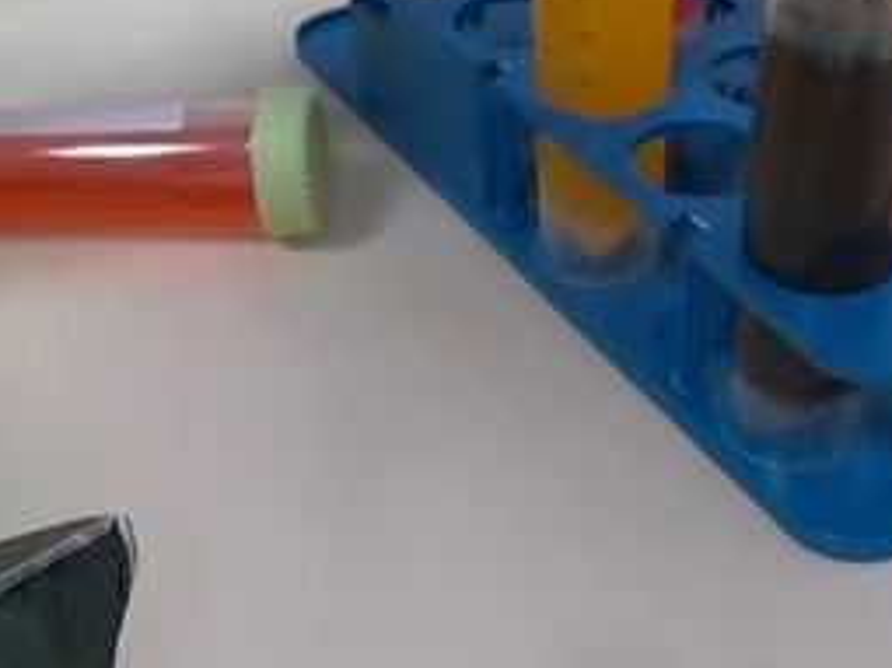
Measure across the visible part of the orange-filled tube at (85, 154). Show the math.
Physical size ≈ 2.9 cm
Edge pixels: (85, 106), (85, 232)
Size in the image = 232 − 106 = 126 px
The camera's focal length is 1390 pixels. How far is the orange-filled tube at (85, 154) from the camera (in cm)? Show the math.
Distance from the camera = focal length × physical size ÷ size in the image = 1390 × 2.9 ÷ 126 = 32.0 cm
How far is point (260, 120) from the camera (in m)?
0.323
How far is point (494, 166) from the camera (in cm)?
31.6
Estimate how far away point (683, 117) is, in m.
0.283
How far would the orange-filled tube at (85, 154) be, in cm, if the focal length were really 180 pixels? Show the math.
Distance from the camera = focal length × physical size ÷ size in the image = 180 × 2.9 ÷ 126 = 4.1 cm
